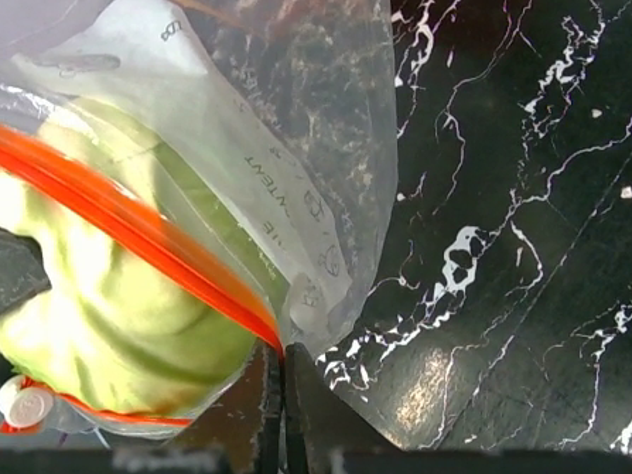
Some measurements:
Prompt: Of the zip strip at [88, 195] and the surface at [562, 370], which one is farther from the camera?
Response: The surface at [562, 370].

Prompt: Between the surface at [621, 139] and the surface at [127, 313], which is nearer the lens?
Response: The surface at [127, 313].

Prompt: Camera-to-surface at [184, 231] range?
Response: 13.2 cm.

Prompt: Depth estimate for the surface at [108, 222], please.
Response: 12.1 cm.

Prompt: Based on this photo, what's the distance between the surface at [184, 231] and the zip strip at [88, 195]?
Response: 2.3 cm.

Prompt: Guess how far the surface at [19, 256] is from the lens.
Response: 13.3 cm.

